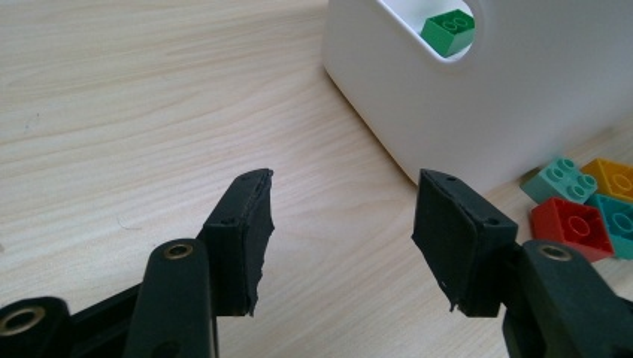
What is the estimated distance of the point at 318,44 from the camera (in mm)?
286

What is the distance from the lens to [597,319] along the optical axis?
0.050 metres

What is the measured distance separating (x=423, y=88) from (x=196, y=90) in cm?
15.7

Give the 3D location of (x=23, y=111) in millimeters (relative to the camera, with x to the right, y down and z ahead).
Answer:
(-182, -42, 199)

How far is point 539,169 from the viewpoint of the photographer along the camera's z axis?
237mm

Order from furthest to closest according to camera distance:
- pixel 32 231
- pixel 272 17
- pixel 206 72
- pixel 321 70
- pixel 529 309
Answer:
1. pixel 272 17
2. pixel 321 70
3. pixel 206 72
4. pixel 32 231
5. pixel 529 309

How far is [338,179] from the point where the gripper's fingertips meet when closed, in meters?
0.097

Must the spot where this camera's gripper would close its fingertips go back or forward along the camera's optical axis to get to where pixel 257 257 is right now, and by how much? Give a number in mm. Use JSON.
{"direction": "back", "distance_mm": 28}

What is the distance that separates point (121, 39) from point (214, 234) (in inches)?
9.79

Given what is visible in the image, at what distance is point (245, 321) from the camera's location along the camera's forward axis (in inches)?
6.14

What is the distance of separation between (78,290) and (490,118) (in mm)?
208

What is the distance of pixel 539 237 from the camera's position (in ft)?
0.666

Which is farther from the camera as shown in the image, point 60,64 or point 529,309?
point 60,64

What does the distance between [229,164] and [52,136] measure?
0.347 ft

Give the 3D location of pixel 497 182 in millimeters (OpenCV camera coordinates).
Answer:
(119, 2, 212)

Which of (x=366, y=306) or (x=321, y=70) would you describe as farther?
(x=321, y=70)

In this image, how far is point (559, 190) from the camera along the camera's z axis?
213mm

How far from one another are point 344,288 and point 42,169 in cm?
18.1

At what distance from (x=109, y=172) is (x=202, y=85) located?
0.089m

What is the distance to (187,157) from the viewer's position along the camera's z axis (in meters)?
0.201

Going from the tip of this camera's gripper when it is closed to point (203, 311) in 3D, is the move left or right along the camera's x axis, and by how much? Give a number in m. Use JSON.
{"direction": "left", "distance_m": 0.028}

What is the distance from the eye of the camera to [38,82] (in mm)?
213

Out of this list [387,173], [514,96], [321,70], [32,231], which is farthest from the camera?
[321,70]

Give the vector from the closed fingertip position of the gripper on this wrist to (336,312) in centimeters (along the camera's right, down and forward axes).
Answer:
(0.1, 6.1, 5.2)

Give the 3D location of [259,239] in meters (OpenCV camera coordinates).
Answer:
(-0.015, 0.016, 0.087)

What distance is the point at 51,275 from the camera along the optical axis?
0.153m

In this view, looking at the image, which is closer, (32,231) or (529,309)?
(529,309)
